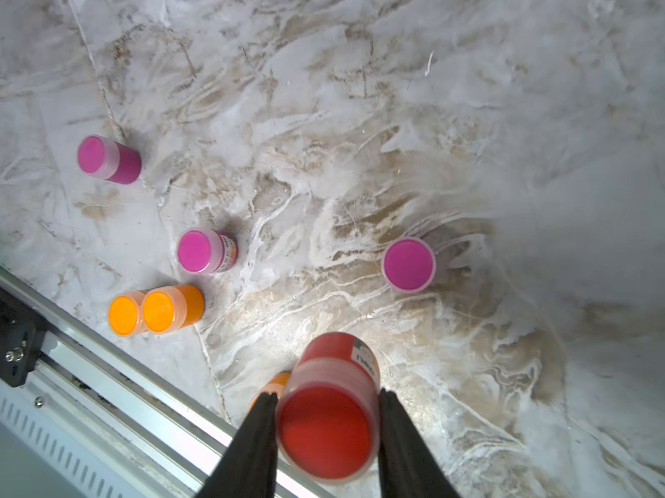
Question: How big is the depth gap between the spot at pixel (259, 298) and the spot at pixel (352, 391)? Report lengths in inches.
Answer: 5.9 inches

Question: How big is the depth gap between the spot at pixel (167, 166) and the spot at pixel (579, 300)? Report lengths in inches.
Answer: 2.9 inches

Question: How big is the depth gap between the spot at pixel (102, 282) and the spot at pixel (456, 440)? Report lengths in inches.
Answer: 2.9 inches

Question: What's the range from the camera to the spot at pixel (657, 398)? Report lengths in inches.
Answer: 6.8 inches

